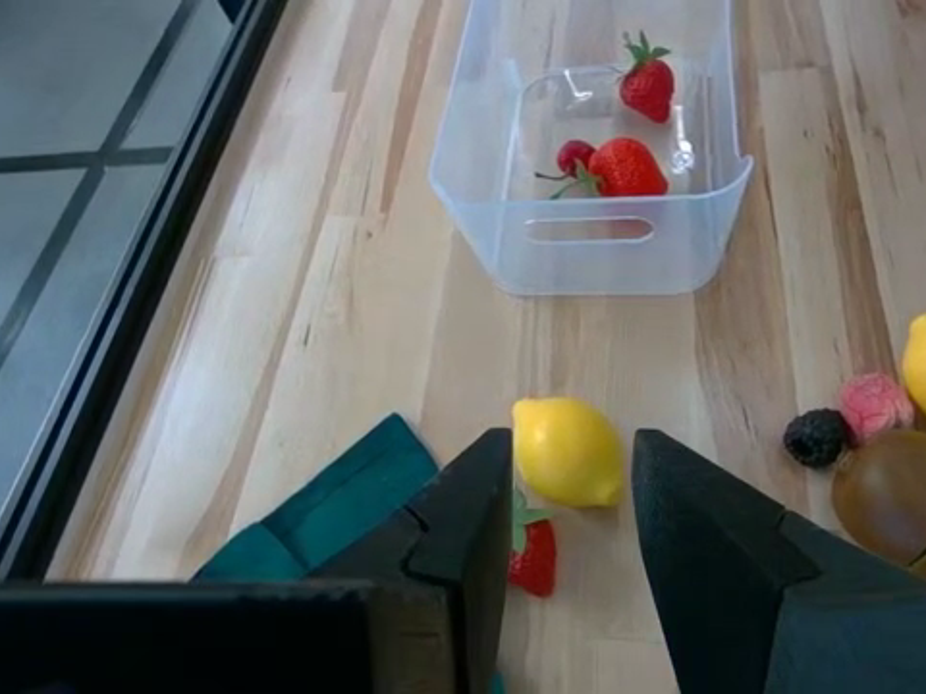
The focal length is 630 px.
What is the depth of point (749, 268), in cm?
32.0
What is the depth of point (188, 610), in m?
0.035
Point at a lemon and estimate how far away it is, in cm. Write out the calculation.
Location: (568, 444)
Edge pixels: (566, 397), (570, 505)
Size in the image = √((570 − 566)² + (505 − 397)²) = 108 px
Physical size ≈ 4.6 cm
Distance from the camera = focal length × physical size ÷ size in the image = 630 × 4.6 ÷ 108 = 26.8 cm
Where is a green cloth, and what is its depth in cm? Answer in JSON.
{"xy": [382, 471], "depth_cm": 30.2}
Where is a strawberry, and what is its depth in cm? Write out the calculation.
Location: (649, 80)
Edge pixels: (625, 74), (673, 79)
Size in the image = √((673 − 625)² + (79 − 74)²) = 48 px
Physical size ≈ 2.8 cm
Distance from the camera = focal length × physical size ÷ size in the image = 630 × 2.8 ÷ 48 = 36.8 cm
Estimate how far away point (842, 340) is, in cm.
29.4
